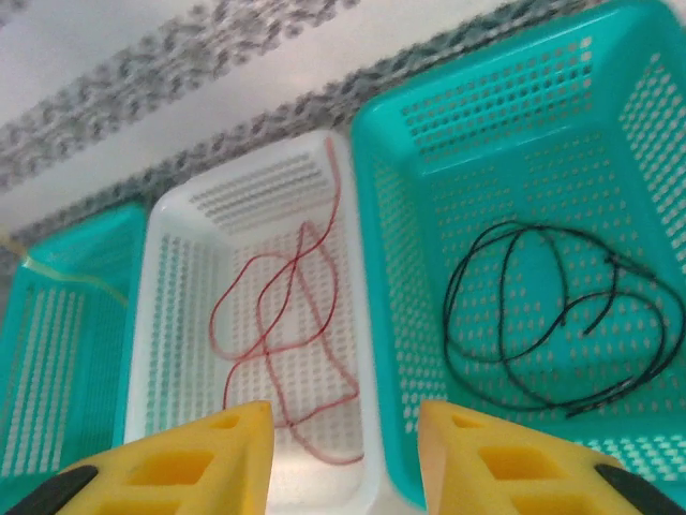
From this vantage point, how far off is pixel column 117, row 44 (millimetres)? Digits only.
380
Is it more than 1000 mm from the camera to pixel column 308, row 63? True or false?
false
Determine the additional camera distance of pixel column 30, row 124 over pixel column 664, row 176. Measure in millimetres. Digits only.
127
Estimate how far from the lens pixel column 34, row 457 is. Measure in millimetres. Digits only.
550
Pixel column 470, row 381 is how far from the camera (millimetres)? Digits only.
381
